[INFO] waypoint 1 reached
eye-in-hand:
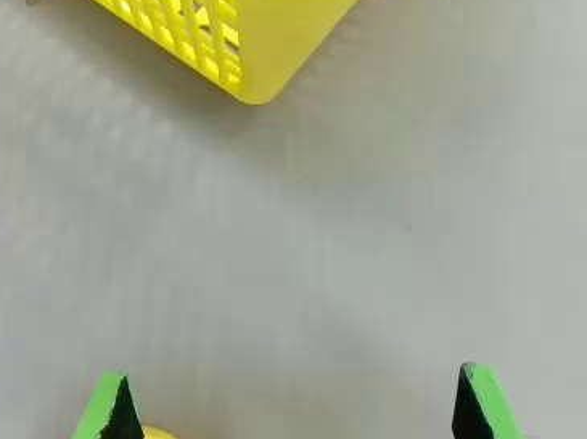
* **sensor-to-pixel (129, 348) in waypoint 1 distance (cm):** 25.0
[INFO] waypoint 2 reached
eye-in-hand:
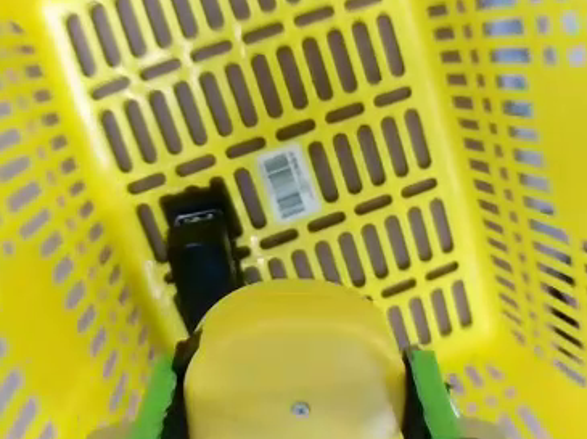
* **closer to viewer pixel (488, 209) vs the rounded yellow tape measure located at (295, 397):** rounded yellow tape measure located at (295, 397)
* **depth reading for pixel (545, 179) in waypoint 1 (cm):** 25.5
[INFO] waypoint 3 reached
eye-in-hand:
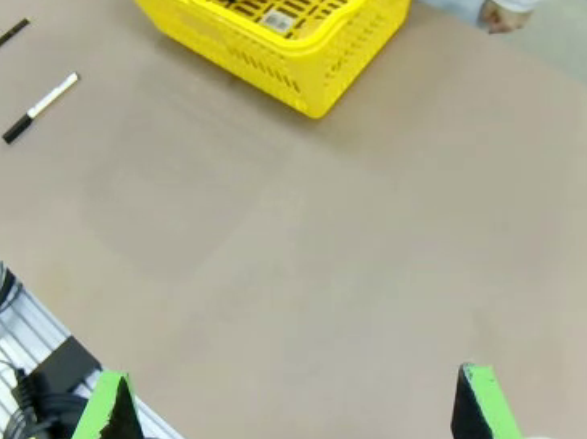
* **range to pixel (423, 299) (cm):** 58.1
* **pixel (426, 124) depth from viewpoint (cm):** 64.6
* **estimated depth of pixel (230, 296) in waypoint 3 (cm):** 64.6
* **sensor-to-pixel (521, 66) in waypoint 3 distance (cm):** 63.4
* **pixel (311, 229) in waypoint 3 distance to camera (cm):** 64.7
